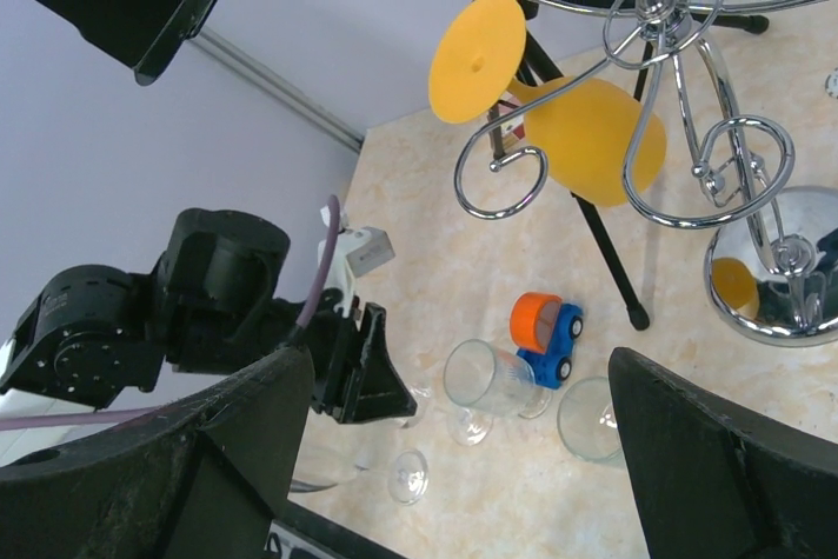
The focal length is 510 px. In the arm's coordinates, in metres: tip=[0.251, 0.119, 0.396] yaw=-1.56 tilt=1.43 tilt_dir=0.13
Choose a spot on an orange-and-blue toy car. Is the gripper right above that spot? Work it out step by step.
Orange-and-blue toy car: pixel (547, 320)
Where the gripper would land: (757, 494)
Error right in the image ≈ -0.148 m
Error up in the image ≈ 0.179 m
Image right, in the arm's axes = (cos(yaw), sin(yaw)) = (cos(-1.56), sin(-1.56)) = (0.011, -1.000)
Image up, in the arm's axes = (-sin(yaw), cos(yaw)) = (1.000, 0.011)
Move = error right * image right + error up * image up = -0.148 * (0.011, -1.000) + 0.179 * (1.000, 0.011) = (0.177, 0.150) m
Target = tip + move = (0.251, 0.119) + (0.177, 0.150) = (0.428, 0.269) m
Length of the move = sqrt(0.177^2 + 0.150^2) = 0.232 m
Lined up (within 0.02 m)? 0.232 >= 0.02, so no
